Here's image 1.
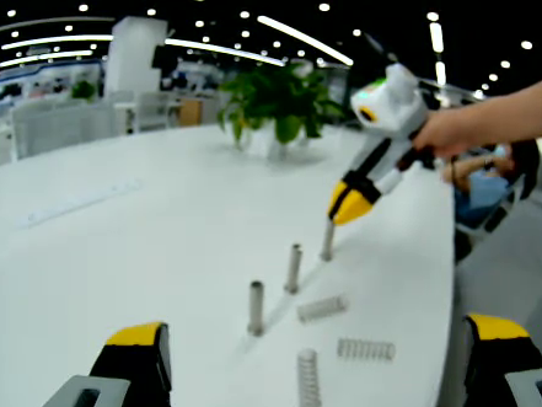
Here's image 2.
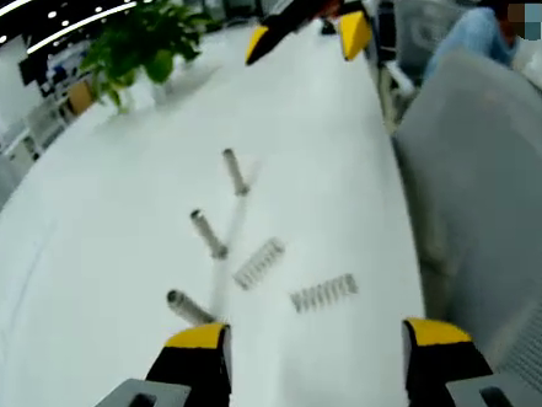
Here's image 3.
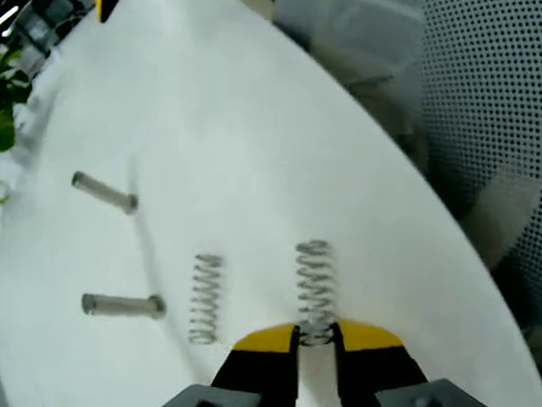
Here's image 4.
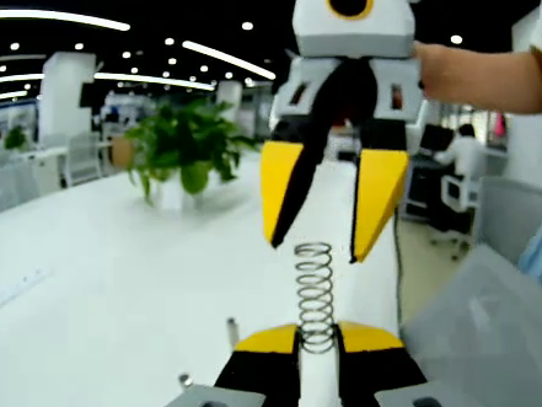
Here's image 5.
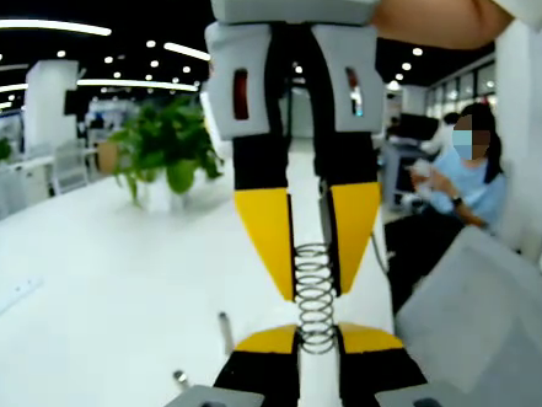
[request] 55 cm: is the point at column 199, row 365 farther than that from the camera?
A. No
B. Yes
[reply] A. No
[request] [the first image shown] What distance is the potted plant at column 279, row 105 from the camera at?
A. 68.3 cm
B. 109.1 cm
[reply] A. 68.3 cm
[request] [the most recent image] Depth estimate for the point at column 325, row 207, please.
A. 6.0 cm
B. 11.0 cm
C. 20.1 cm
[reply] B. 11.0 cm
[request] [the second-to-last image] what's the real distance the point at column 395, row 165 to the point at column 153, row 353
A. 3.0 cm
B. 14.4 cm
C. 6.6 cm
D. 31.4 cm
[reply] D. 31.4 cm
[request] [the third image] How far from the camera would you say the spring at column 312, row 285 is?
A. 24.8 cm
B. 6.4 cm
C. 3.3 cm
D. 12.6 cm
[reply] D. 12.6 cm
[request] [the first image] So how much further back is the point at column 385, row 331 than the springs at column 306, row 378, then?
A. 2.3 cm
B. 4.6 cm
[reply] B. 4.6 cm
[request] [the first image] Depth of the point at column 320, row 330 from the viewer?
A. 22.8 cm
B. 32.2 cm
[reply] A. 22.8 cm
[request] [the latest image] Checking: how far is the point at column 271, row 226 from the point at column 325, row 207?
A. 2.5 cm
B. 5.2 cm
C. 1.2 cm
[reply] A. 2.5 cm
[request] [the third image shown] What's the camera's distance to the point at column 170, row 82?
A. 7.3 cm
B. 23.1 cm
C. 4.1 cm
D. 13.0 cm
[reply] B. 23.1 cm
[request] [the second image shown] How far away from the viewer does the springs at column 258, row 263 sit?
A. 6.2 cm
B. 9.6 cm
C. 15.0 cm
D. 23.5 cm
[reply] D. 23.5 cm
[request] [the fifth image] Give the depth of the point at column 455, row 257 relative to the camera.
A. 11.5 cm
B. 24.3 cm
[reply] B. 24.3 cm
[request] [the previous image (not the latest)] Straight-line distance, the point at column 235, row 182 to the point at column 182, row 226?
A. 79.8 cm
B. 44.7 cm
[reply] B. 44.7 cm
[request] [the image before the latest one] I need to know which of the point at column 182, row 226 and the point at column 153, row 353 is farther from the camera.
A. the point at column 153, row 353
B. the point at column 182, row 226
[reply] B. the point at column 182, row 226
